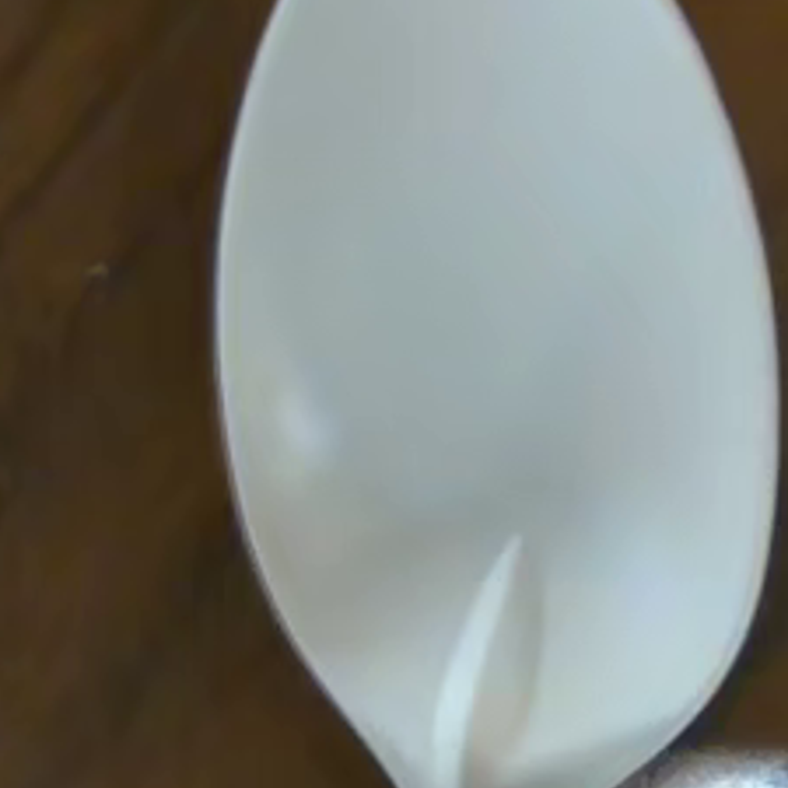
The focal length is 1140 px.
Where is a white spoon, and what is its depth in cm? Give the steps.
Position in the image: (499, 334)
Edges: (250, 539), (768, 539)
Size in pixels = 768 - 250 = 518 px
Real size ≈ 3.9 cm
Depth = focal length * real size / size in pixels = 1140 * 3.9 / 518 = 8.6 cm
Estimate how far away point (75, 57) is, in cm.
8.0
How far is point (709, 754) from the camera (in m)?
0.09
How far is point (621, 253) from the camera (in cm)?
7.9
